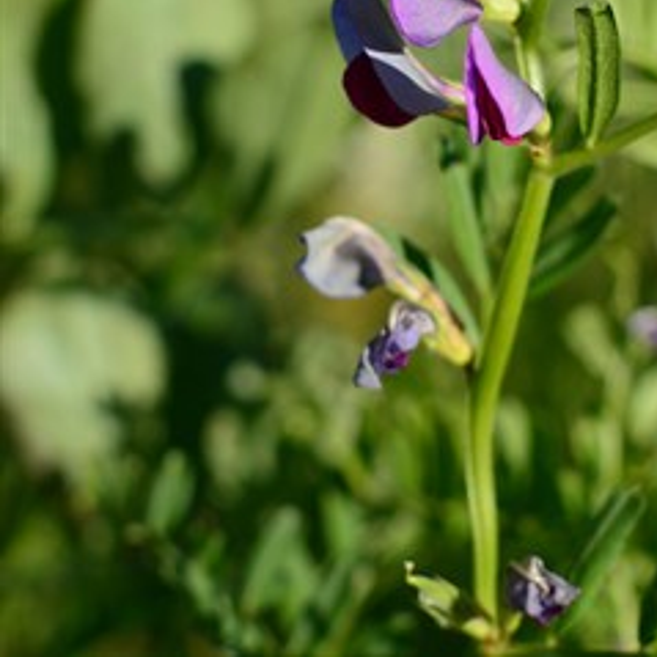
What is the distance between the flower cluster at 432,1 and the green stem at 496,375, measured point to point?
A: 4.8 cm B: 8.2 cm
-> A
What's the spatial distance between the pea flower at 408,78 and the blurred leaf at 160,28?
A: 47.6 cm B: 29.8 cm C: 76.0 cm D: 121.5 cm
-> B
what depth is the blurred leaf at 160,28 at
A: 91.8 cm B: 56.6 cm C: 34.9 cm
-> B
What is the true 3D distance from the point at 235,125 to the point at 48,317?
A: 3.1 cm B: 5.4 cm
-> B
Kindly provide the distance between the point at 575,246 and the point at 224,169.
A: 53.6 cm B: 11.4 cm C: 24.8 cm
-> C
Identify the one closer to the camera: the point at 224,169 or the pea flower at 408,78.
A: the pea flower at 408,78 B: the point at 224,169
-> A
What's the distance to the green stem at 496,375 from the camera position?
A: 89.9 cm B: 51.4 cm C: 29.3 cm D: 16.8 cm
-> C
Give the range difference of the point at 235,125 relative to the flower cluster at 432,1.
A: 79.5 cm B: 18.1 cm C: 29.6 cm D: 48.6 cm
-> C
